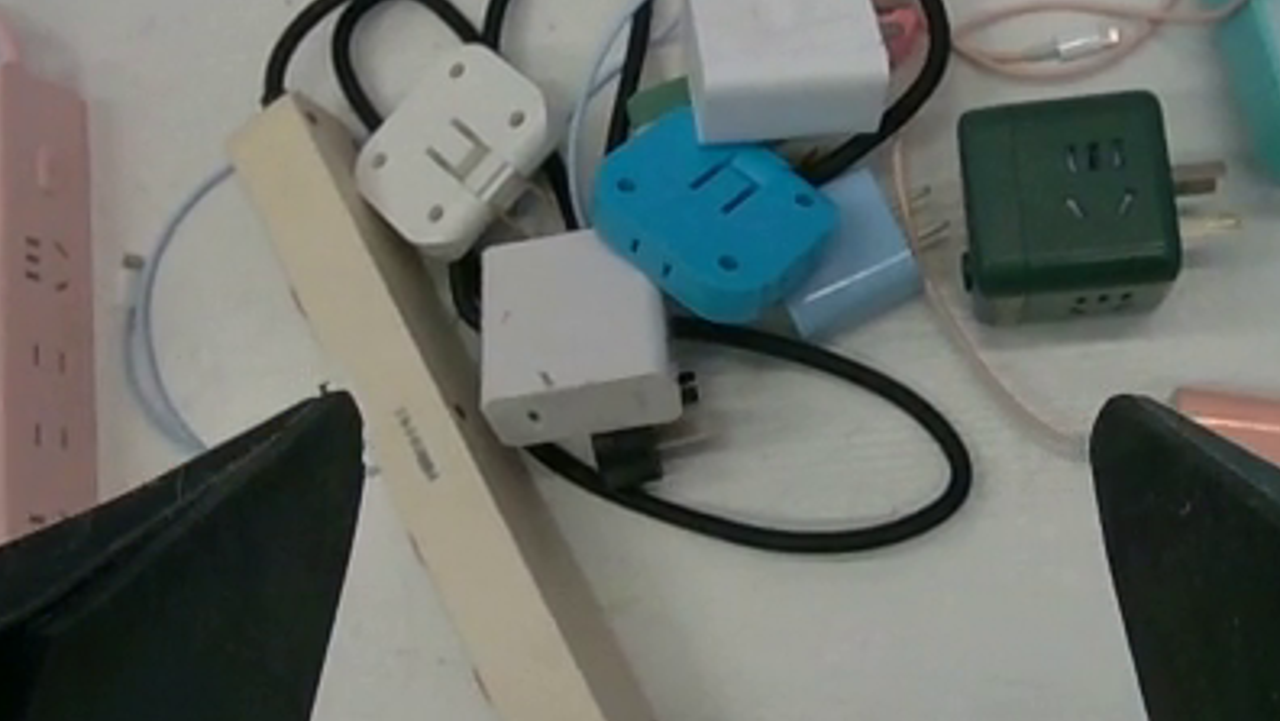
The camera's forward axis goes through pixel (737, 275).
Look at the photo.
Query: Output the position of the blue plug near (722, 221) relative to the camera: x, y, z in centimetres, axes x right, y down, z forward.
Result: (-0.4, -1.6, 37.1)
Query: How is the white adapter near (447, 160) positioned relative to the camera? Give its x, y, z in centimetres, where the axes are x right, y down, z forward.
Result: (-9.4, -3.7, 41.2)
